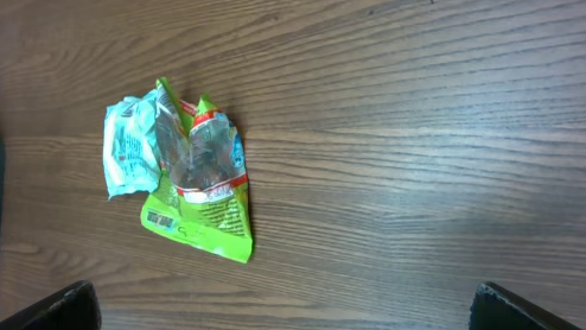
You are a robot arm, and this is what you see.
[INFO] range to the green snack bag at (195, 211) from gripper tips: 300 millimeters
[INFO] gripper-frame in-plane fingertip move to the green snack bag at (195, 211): 88 millimeters to the left, 134 millimeters down
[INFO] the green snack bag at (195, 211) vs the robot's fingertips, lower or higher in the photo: higher
